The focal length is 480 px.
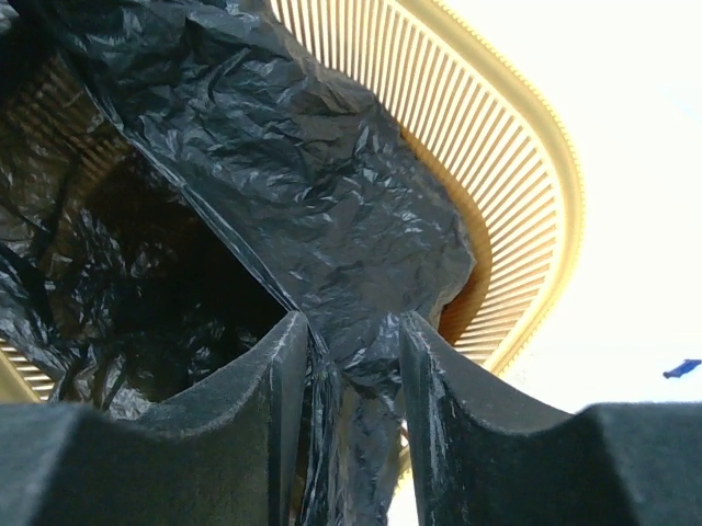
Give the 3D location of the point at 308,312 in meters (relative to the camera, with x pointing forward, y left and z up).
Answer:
(0.165, 0.015, -0.017)

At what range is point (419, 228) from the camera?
225 mm

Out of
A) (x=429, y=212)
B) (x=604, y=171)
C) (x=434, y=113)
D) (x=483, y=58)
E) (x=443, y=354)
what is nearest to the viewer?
(x=443, y=354)

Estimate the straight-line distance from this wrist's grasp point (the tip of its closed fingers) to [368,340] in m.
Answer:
0.018

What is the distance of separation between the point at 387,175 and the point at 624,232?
369mm

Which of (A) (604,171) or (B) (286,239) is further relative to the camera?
(A) (604,171)

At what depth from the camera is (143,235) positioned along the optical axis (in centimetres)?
29.1

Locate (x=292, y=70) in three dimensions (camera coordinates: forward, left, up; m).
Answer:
(0.200, 0.025, 0.080)

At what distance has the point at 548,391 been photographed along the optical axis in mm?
458

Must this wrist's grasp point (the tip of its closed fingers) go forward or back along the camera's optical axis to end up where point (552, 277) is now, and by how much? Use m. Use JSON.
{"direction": "forward", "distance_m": 0.045}

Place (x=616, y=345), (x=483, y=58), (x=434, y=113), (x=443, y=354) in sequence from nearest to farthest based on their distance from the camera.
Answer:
(x=443, y=354)
(x=483, y=58)
(x=434, y=113)
(x=616, y=345)

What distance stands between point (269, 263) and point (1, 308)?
0.095 meters

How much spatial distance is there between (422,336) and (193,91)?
14.5 centimetres

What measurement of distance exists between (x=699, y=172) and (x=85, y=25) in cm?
58.2

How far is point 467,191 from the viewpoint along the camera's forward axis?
284 millimetres

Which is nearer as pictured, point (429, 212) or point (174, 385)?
point (174, 385)

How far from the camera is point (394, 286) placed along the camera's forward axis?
0.628 ft

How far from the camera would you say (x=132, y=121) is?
0.193 m

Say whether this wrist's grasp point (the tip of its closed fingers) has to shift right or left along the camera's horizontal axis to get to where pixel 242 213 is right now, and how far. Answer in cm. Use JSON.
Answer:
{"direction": "left", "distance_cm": 4.4}

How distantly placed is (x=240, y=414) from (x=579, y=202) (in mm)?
168

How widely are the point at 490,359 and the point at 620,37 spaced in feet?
1.742

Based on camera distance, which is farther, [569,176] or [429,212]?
[429,212]

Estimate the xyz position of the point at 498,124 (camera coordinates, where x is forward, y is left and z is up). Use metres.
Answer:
(0.227, -0.070, 0.066)

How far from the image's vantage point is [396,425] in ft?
0.530

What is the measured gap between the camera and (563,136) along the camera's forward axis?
0.647ft

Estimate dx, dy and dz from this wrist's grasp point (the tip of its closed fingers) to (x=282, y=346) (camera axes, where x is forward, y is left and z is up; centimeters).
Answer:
(-3.9, 1.6, 0.9)

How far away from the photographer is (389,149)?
255mm
